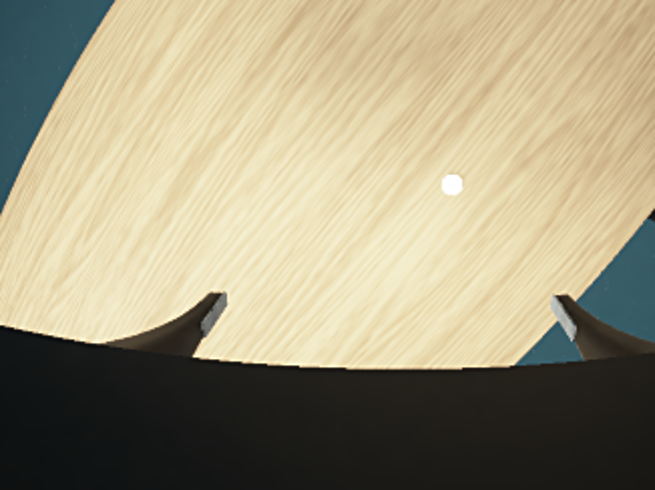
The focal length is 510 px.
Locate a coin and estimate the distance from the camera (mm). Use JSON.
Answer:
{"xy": [453, 183], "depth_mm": 422}

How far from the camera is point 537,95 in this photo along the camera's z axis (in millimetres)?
391

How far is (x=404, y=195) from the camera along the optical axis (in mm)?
432

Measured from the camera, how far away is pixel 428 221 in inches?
17.25

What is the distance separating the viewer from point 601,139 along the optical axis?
1.302 feet

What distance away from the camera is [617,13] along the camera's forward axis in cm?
35.7

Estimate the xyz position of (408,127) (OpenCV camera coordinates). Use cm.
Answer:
(6.8, -9.8, 41.2)

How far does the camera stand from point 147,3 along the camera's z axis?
398mm

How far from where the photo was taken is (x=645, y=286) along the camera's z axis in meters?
1.139

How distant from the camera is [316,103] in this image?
414 millimetres
